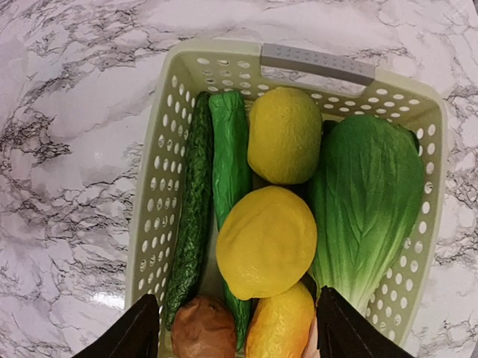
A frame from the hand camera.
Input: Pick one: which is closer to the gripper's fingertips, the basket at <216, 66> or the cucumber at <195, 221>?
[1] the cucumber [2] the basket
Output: [1] the cucumber
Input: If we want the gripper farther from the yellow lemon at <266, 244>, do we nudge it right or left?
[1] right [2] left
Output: [2] left
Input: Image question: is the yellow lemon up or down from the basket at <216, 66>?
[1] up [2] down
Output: [2] down
